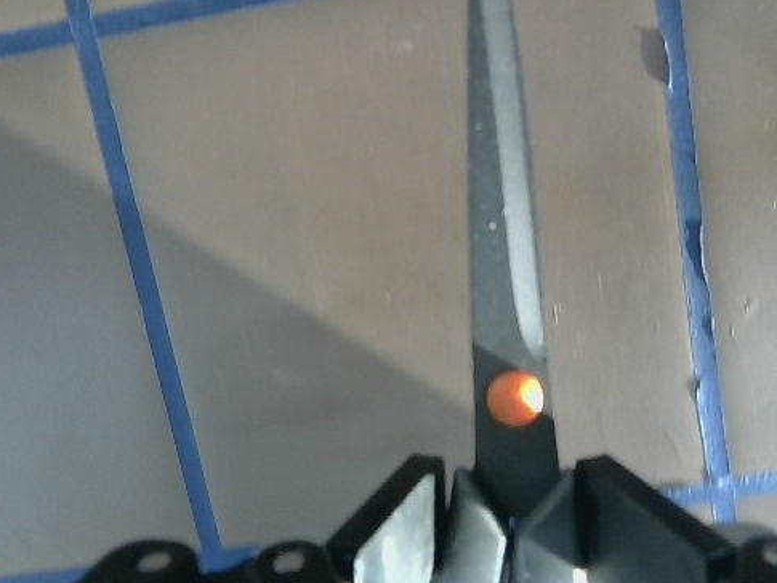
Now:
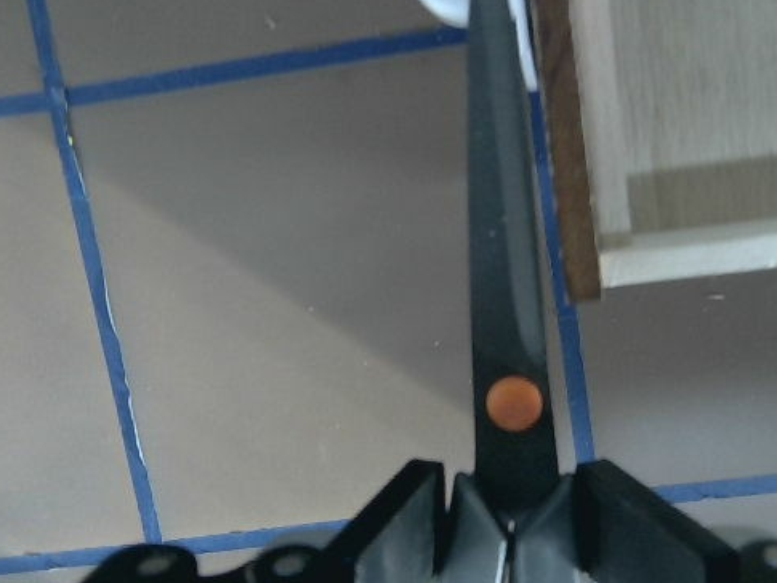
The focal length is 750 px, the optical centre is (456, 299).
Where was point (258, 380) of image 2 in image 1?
out of view
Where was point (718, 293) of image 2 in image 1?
out of view
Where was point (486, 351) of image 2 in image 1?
moved
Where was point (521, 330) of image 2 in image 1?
moved
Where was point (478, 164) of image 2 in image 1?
moved
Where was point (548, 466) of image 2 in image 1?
on the gripper
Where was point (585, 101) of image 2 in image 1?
out of view
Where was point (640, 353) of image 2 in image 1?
out of view
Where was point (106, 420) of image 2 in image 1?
out of view
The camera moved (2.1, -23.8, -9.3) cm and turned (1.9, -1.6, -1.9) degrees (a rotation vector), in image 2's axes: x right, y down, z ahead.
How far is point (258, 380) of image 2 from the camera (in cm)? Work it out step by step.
In image 1: out of view, so can't triangulate
Depth by eye ≈ 39.1 cm
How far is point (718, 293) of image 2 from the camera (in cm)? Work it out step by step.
In image 1: out of view, so can't triangulate
Depth by eye ≈ 36.6 cm
